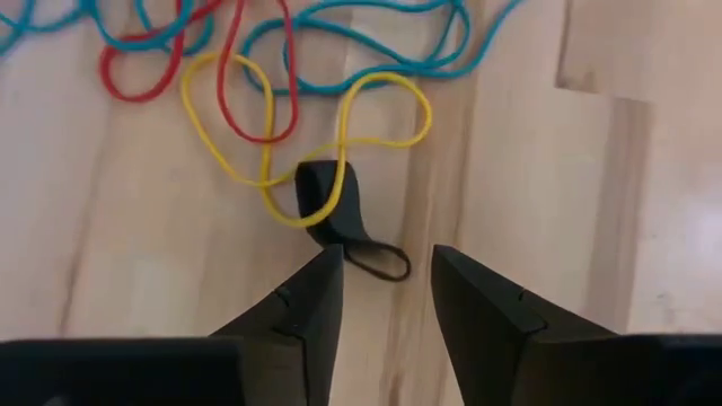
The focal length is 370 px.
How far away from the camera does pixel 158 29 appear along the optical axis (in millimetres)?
145

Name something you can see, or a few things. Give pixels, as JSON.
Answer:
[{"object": "black rubber band", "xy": [348, 217]}]

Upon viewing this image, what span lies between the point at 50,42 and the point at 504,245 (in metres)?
0.199

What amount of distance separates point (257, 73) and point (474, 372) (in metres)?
0.127

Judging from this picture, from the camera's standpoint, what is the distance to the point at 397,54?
0.485ft

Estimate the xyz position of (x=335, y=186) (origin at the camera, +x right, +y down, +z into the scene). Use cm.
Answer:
(-0.9, -0.5, 13.4)

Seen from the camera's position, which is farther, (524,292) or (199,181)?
(199,181)

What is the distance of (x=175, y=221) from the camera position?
0.474 ft

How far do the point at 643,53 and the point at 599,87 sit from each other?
0.024 m

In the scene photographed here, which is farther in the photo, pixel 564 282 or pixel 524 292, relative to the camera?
pixel 564 282

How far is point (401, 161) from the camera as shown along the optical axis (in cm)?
14.8

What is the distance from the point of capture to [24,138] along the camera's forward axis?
0.143 meters

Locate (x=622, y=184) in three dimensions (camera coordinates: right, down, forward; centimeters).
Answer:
(10.9, -0.7, 15.1)

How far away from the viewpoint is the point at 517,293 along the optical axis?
0.075 meters

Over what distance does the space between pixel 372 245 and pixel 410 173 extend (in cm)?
3.2

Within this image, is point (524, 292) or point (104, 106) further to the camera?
point (104, 106)

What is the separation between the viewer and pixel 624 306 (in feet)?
0.491

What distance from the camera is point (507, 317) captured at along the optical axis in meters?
0.066
